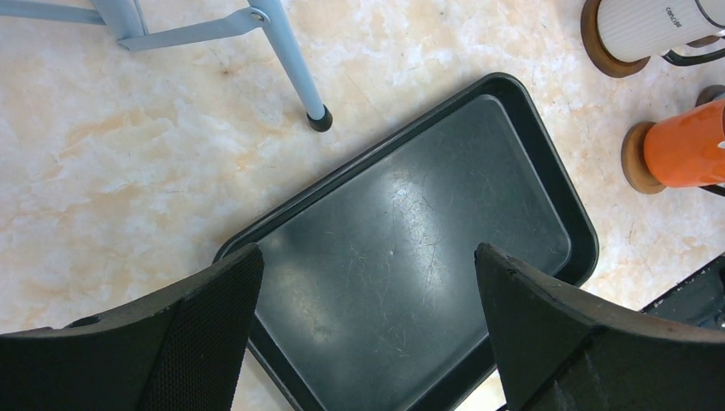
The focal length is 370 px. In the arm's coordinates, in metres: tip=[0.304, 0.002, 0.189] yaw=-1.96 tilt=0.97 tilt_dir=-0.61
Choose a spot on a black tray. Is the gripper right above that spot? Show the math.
Black tray: pixel (368, 340)
Going straight down, the gripper lands at: (307, 240)
Gap right in the picture ≈ 0.058 m
Gap up in the picture ≈ -0.090 m
Picture right, in the arm's axes = (cos(yaw), sin(yaw)) = (cos(-1.96), sin(-1.96)) = (-0.379, -0.925)
Picture up, in the arm's axes = (-sin(yaw), cos(yaw)) = (0.925, -0.379)
Move = gap right * picture right + gap up * picture up = 0.058 * (-0.379, -0.925) + (-0.090) * (0.925, -0.379) = (-0.105, -0.020) m
New position = tip + move = (0.304, 0.002) + (-0.105, -0.020) = (0.199, -0.018) m
Length of the move = sqrt((-0.105)^2 + (-0.020)^2) = 0.107 m
Lined up (within 0.02 m)? 0.107 >= 0.02, so no
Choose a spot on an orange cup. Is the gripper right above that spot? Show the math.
Orange cup: pixel (686, 139)
Going straight down, the gripper lands at: (307, 240)
Gap right in the picture ≈ 0.398 m
Gap up in the picture ≈ 0.108 m
Picture right, in the arm's axes = (cos(yaw), sin(yaw)) = (cos(-1.96), sin(-1.96)) = (-0.379, -0.925)
Picture up, in the arm's axes = (-sin(yaw), cos(yaw)) = (0.925, -0.379)
Move = gap right * picture right + gap up * picture up = 0.398 * (-0.379, -0.925) + 0.108 * (0.925, -0.379) = (-0.051, -0.409) m
New position = tip + move = (0.304, 0.002) + (-0.051, -0.409) = (0.253, -0.407) m
Length of the move = sqrt((-0.051)^2 + (-0.409)^2) = 0.412 m
Lined up (within 0.02 m)? 0.412 >= 0.02, so no
